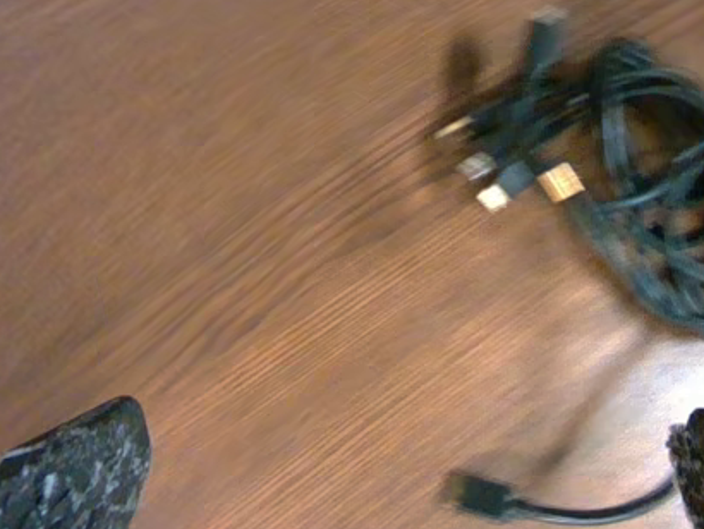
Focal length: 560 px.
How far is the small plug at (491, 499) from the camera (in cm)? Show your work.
True size ≈ 2.8 cm
Endpoints: (449, 488), (515, 506)
Size in pixels = sqrt((515 - 449)^2 + (506 - 488)^2) = 68 px
Distance from the camera = focal length * true size / size in pixels = 560 * 2.8 / 68 = 23.1 cm
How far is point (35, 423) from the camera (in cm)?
22.1
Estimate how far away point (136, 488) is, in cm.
9.1
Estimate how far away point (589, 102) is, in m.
0.264
